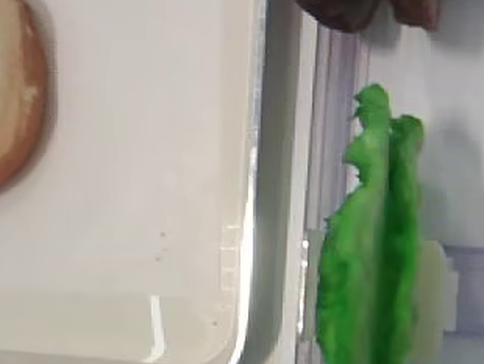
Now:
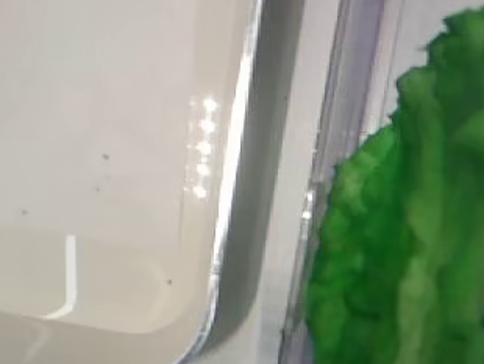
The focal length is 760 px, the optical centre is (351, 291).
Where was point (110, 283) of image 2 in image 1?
[170, 328]
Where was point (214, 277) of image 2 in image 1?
[242, 308]
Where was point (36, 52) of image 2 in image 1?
[111, 165]
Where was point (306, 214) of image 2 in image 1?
[311, 260]
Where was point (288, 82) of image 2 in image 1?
[288, 164]
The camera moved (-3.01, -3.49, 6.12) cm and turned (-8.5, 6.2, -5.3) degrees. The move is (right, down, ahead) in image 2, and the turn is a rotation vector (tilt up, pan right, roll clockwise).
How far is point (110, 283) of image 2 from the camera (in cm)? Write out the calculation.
In image 1: (170, 328)
Lens distortion: small
With the camera's turn undone = (170, 328) rotated by (8.5, -6.2, 5.3) degrees = (82, 193)
Shift in y = 193 - 283 = -90 px
Pixels from centre = 193 - 291 = -98 px
Depth = (focal length * move down - pixels from centre * move ahead) / shift = (760 * (-3.49) - (-98) * 6.12) / (-90) = (-2652.4 - (-599.76)) / (-90) = -2052.64 / (-90) = 22.8 cm
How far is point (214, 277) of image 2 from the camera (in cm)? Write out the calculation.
In image 1: (242, 308)
Lens distortion: small
With the camera's turn undone = (242, 308) rotated by (8.5, -6.2, 5.3) degrees = (159, 180)
Shift in y = 180 - 277 = -97 px
Pixels from centre = 180 - 291 = -111 px
Depth = (focal length * move down - pixels from centre * move ahead) / shift = (760 * (-3.49) - (-111) * 6.12) / (-97) = (-2652.4 - (-679.32)) / (-97) = -1973.08 / (-97) = 20.3 cm
